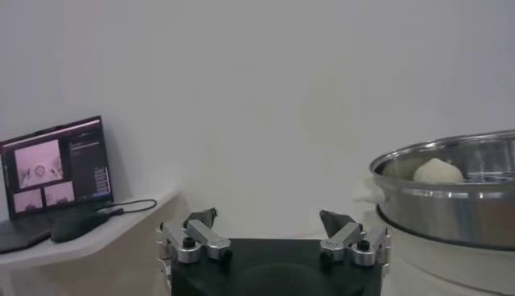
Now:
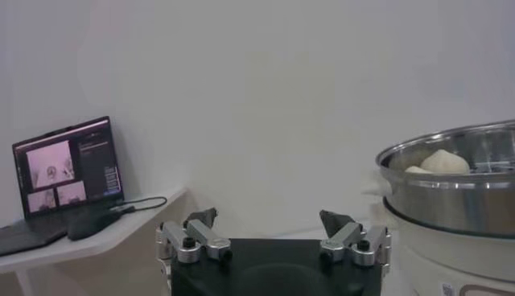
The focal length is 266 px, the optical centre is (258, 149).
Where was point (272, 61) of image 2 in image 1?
[268, 65]
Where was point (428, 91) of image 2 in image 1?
[423, 99]
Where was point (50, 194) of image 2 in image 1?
[37, 194]
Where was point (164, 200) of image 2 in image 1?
[154, 203]
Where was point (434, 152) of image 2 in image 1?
[427, 160]
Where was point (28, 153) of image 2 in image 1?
[16, 151]
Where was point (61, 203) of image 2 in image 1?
[48, 203]
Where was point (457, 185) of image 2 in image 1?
[450, 194]
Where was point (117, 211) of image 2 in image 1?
[104, 213]
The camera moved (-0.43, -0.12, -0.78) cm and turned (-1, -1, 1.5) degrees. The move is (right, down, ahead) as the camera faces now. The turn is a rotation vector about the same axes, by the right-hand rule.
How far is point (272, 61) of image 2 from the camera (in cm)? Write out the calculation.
Match in image 1: (268, 65)
Lens distortion: small
With the camera's turn undone = (268, 65) rotated by (1, 1, -1.5) degrees = (270, 60)
Parallax in x = 270 - 272 = -2 px, too small to triangulate
Depth by eye ≈ 72.0 cm
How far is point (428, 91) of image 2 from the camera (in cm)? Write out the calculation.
Match in image 1: (423, 99)
Lens distortion: small
With the camera's turn undone = (423, 99) rotated by (1, 1, -1.5) degrees = (429, 89)
Parallax in y = 89 - 91 = -2 px, too small to triangulate
Depth by eye ≈ 65.6 cm
